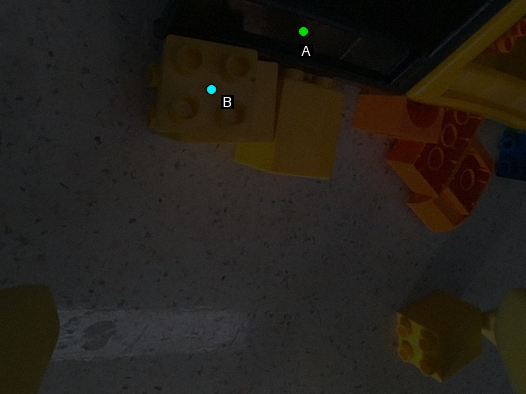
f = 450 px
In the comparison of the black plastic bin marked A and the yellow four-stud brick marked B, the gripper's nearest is the yellow four-stud brick.
